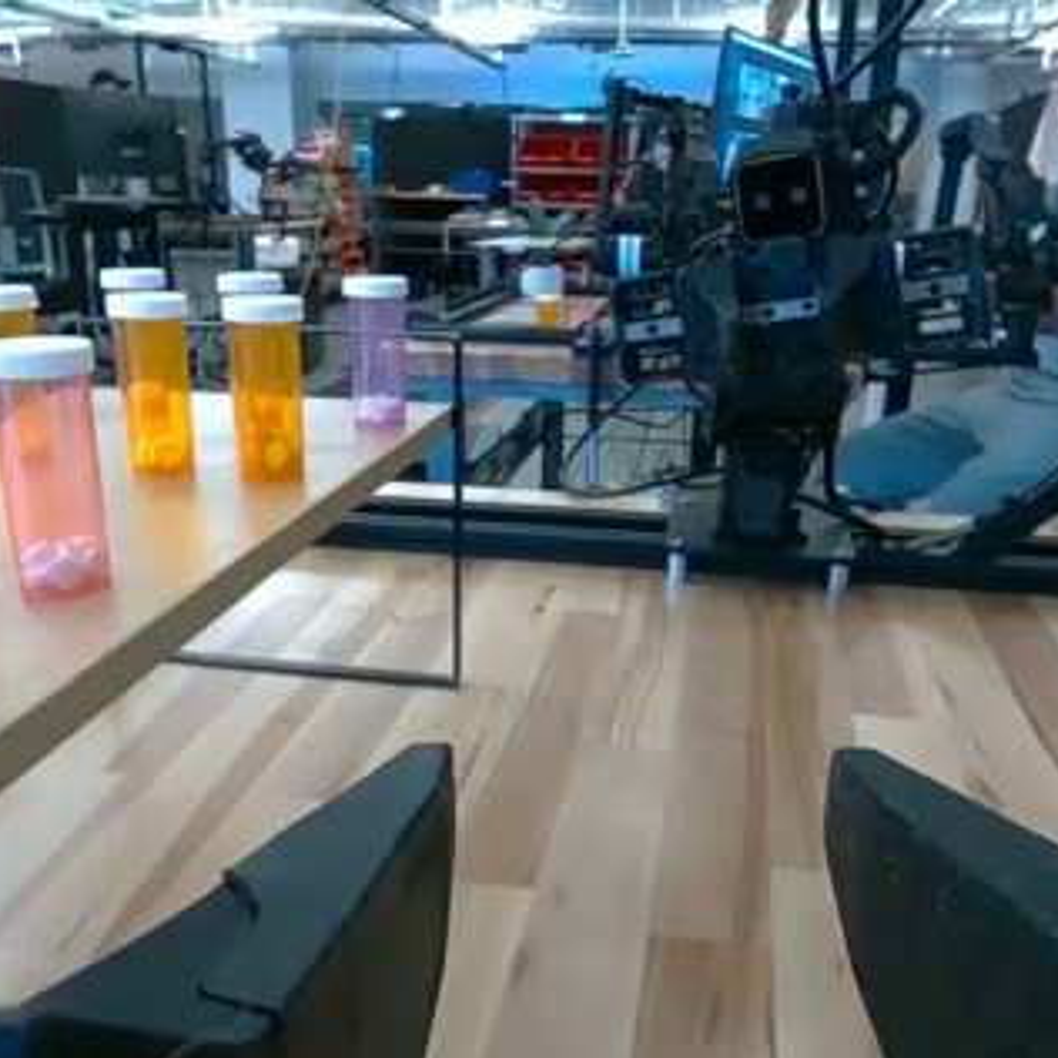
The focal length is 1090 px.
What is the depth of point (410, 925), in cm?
8.2
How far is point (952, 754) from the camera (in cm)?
51.5
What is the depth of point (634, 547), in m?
0.753
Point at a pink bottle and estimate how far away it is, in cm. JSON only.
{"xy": [31, 369], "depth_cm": 25.5}
